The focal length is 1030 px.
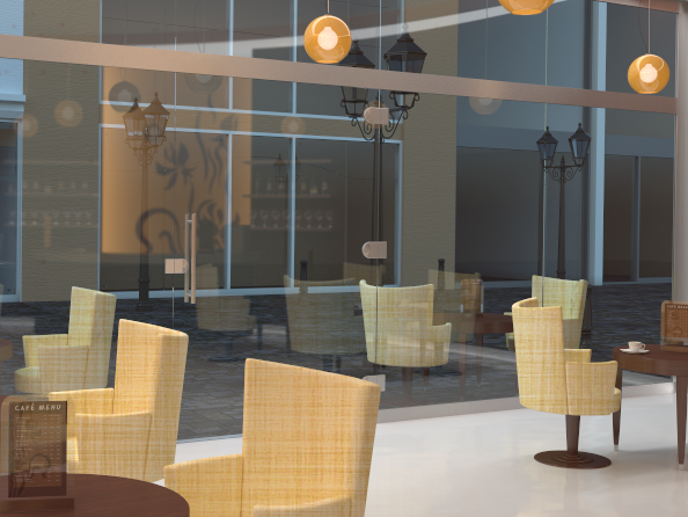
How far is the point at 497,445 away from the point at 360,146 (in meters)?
2.34

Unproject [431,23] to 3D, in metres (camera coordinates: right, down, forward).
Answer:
(0.67, -1.80, 7.89)

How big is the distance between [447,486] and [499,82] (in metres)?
3.59

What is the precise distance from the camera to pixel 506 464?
656 centimetres

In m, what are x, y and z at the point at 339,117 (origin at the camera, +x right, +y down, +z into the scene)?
(-0.03, -1.03, 7.49)

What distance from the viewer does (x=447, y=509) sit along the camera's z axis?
5.52 m

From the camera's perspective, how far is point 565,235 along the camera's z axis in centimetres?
869

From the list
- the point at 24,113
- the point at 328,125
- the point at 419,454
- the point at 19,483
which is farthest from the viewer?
the point at 328,125

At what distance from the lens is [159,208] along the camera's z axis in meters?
6.78

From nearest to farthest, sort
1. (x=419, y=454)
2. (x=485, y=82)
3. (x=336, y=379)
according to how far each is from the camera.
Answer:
(x=336, y=379) → (x=419, y=454) → (x=485, y=82)

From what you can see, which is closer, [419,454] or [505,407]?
[419,454]

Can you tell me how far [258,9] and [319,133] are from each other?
38.5 inches

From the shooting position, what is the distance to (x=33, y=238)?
6.34m

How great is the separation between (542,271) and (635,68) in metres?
1.82

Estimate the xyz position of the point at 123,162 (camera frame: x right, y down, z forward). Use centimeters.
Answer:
(-144, -62, 663)

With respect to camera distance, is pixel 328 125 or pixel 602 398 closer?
pixel 602 398

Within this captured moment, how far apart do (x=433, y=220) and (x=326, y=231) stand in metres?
0.97

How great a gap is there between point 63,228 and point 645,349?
393cm

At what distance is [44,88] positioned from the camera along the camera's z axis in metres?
6.33

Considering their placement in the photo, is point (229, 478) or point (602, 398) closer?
point (229, 478)

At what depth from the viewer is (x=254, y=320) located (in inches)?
283

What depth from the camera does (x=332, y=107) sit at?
7454mm

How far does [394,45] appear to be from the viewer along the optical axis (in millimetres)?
7714
